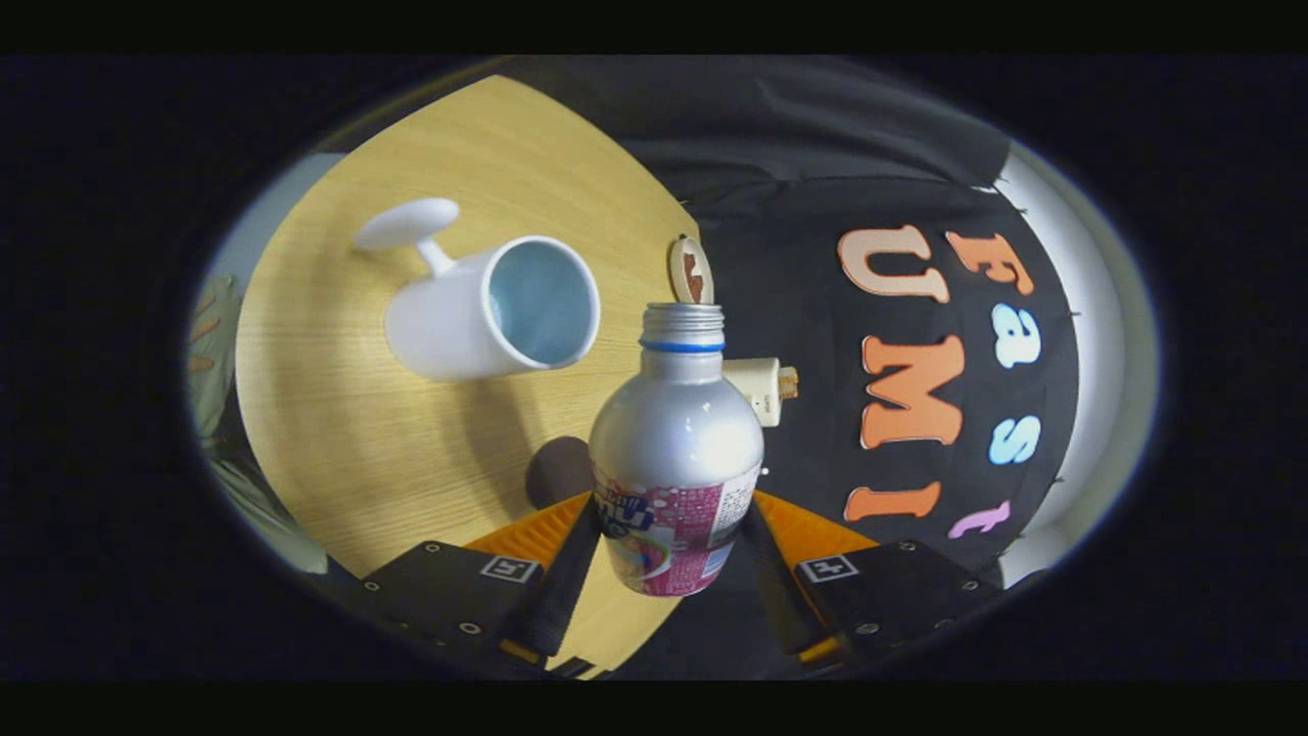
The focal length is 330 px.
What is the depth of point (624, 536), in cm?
10.9
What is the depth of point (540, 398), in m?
0.256
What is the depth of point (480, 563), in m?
0.065
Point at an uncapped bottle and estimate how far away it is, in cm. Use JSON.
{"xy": [675, 449], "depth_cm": 9.3}
